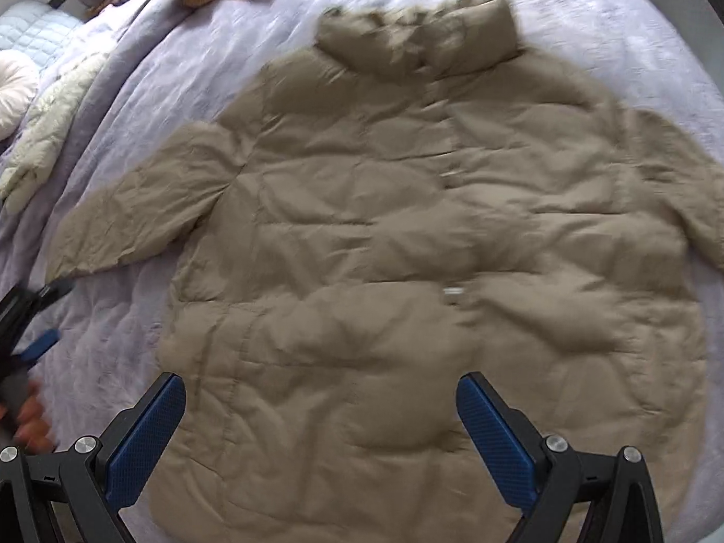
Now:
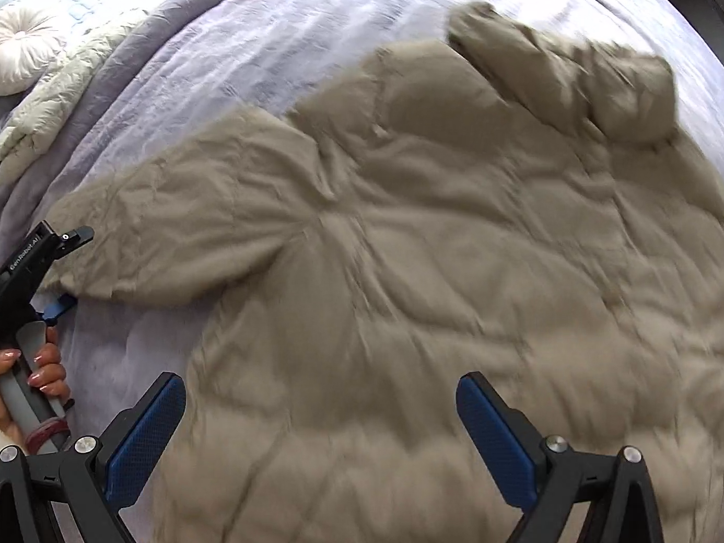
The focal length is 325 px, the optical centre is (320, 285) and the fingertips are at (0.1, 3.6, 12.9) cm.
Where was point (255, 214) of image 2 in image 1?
[200, 184]
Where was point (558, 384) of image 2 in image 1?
[396, 240]
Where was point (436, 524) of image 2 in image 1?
[317, 335]
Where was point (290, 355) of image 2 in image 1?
[227, 259]
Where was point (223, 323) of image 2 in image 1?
[190, 252]
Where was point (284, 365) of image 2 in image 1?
[225, 267]
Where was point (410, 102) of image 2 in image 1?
[284, 94]
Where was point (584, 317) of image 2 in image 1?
[420, 198]
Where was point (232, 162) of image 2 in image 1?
[184, 158]
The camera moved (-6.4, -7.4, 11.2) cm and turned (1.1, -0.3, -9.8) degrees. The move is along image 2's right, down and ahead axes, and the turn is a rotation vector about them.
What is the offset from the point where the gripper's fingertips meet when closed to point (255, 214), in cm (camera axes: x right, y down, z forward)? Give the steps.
Same point in image 1: (200, 184)
Lens distortion: too large to triangulate
Depth by eye: about 21.0 cm
Right of the camera: about -4.3 cm
Down from the camera: about -4.8 cm
Offset = (right, down, depth) - fingertips = (-4.3, -4.8, 21.0) - (0.1, 3.6, 12.9) = (-4.4, -8.4, 8.1) cm
Between the fingers? no
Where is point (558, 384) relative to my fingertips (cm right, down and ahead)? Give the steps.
Same point in image 1: (396, 240)
Lens distortion: too large to triangulate
Depth by eye: about 13.5 cm
Right of the camera: about 13.0 cm
Down from the camera: about 5.4 cm
Offset = (right, down, depth) - fingertips = (13.0, 5.4, 13.5) - (0.1, 3.6, 12.9) = (12.9, 1.8, 0.6) cm
Between the fingers? no
